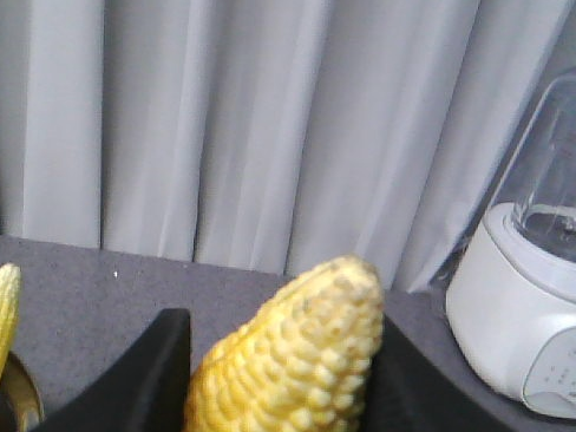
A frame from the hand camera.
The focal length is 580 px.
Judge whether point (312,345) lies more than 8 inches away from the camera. No
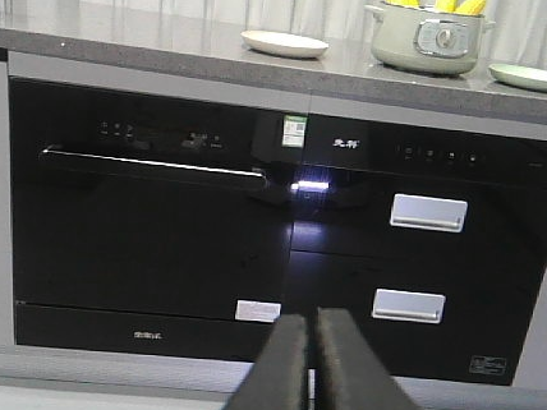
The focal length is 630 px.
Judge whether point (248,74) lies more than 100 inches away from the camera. No
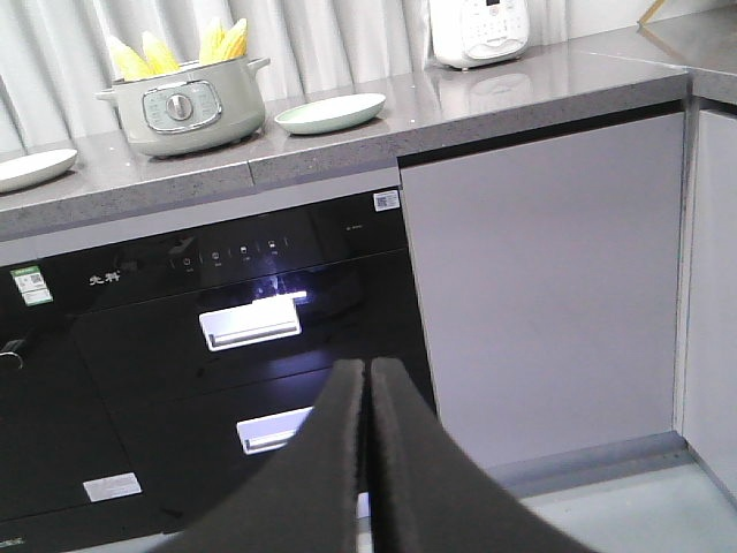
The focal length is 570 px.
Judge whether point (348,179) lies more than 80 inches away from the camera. No
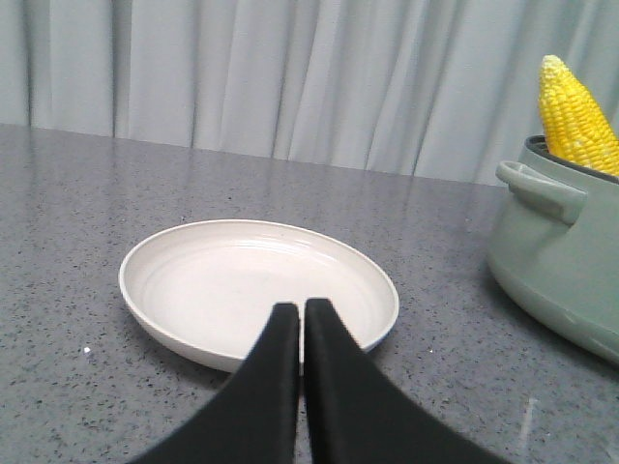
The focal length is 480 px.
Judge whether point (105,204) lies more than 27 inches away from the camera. No
